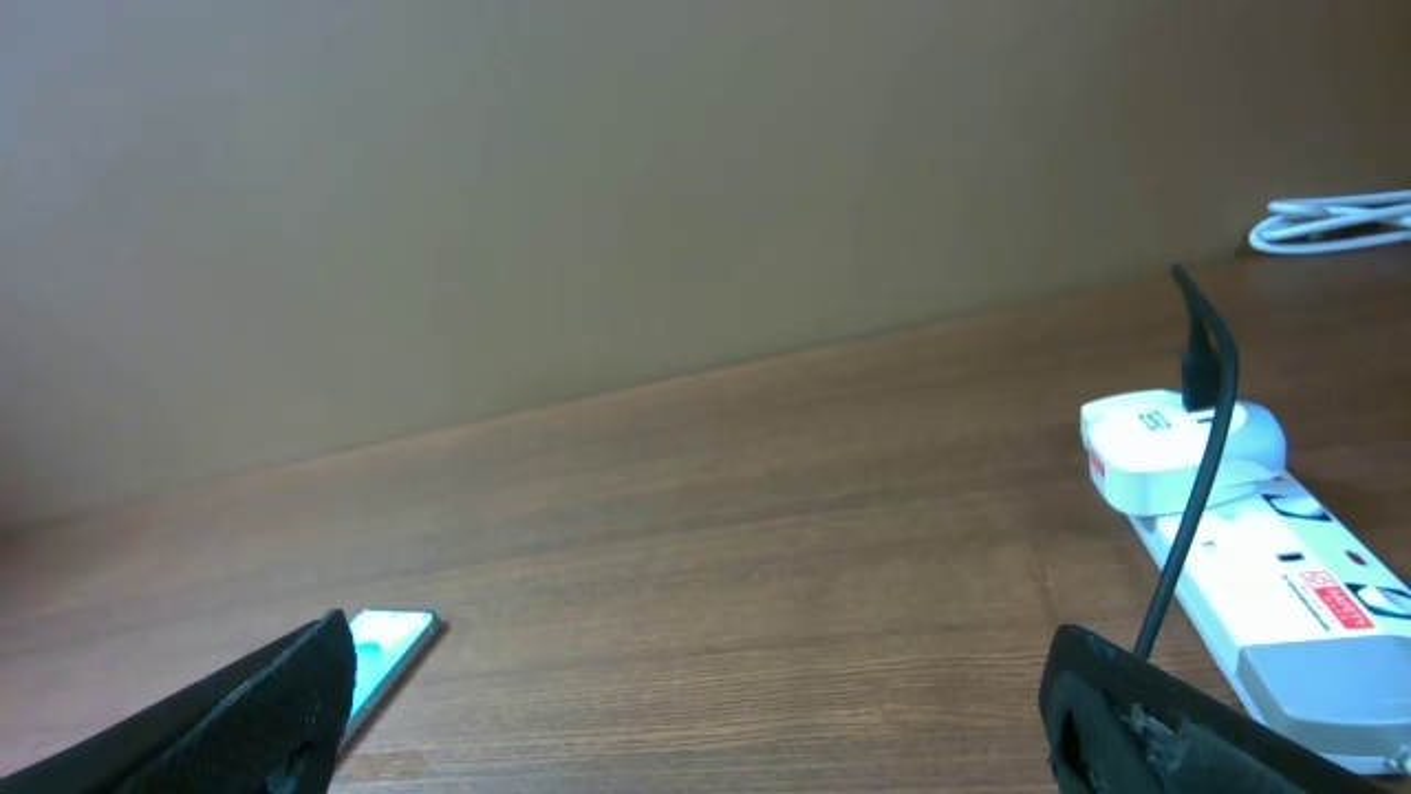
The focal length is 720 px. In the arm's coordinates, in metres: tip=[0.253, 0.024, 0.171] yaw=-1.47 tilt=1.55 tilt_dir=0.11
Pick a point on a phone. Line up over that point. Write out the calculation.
Phone: pixel (393, 631)
Where the gripper would land: below the picture
Gap right in the picture ≈ -0.241 m
Gap up in the picture ≈ 0.243 m
Picture right, in the arm's axes = (cos(yaw), sin(yaw)) = (cos(-1.47), sin(-1.47)) = (0.101, -0.995)
Picture up, in the arm's axes = (-sin(yaw), cos(yaw)) = (0.995, 0.101)
Move = gap right * picture right + gap up * picture up = -0.241 * (0.101, -0.995) + 0.243 * (0.995, 0.101) = (0.217, 0.264) m
New position = tip + move = (0.253, 0.024) + (0.217, 0.264) = (0.470, 0.288) m
Distance to move = sqrt(0.217^2 + 0.264^2) = 0.342 m
Lined up already (within 0.02 m)? 0.342 >= 0.02, so no
